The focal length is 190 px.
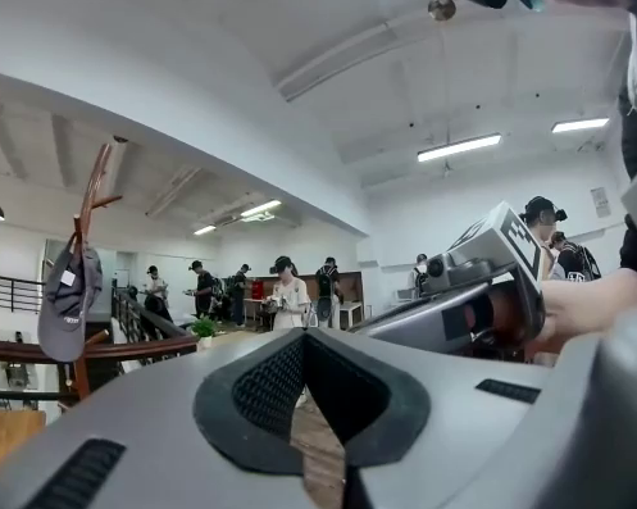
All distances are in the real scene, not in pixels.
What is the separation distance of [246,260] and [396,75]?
5.695m

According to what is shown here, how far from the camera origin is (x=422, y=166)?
3.227m

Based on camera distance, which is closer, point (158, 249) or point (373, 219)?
point (373, 219)

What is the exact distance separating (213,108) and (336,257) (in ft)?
12.747

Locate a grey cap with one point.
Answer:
[68, 303]

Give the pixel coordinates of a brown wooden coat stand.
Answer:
(91,194)

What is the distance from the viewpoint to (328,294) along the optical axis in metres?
3.149

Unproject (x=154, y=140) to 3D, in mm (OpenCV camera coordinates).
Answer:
(-976, -661, 806)

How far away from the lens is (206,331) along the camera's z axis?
4.749ft

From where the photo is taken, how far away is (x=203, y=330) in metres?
1.424

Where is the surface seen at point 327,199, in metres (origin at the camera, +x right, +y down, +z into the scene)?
(0.122, -0.722, 2.466)

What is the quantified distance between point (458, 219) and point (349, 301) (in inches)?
110.08

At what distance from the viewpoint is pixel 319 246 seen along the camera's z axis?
15.845 ft

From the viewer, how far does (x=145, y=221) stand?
4.544m

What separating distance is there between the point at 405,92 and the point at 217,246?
6.455 m

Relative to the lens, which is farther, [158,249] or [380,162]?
[158,249]

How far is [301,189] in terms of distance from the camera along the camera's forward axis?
1.965 meters

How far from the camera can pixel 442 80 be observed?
1.609m

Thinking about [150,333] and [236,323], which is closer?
[150,333]
